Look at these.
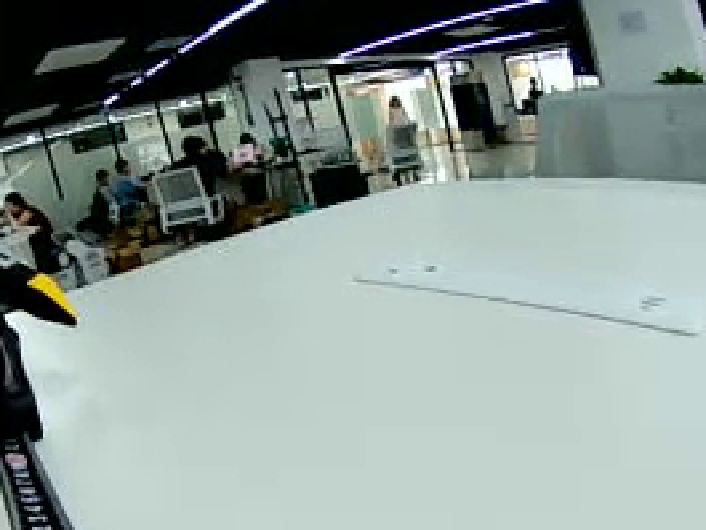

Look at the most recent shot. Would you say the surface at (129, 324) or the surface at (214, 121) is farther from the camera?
surface at (214, 121)

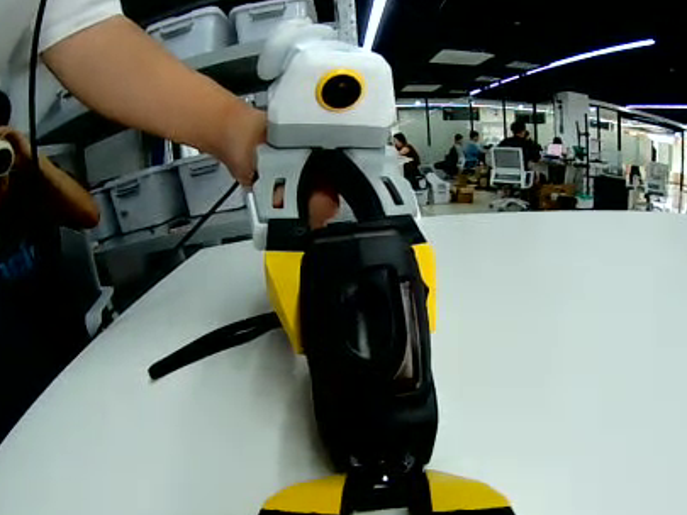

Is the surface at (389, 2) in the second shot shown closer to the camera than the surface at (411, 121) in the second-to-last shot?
Yep

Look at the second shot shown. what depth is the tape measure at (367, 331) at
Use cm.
11

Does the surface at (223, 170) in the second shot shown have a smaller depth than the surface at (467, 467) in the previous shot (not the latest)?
Nope

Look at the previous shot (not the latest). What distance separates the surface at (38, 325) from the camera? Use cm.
54

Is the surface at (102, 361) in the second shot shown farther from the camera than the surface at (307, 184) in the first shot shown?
Nope

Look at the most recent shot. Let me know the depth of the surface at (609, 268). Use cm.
29

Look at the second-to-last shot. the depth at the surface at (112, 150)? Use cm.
512

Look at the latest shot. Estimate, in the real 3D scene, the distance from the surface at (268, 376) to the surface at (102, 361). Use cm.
16

